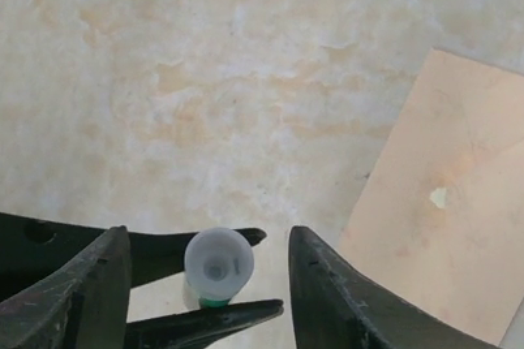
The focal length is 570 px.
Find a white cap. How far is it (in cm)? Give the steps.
Location: (218, 249)
Edge pixels: (218, 228), (218, 301)
Size in pixels = 301 - 228 = 73 px
True size: about 2.1 cm
Distance from the camera = focal length * true size / size in pixels = 570 * 2.1 / 73 = 16.4 cm
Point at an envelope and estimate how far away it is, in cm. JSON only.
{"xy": [498, 136], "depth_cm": 33.9}
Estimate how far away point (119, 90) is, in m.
0.509
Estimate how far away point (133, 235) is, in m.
0.182
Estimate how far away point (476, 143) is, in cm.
34.4
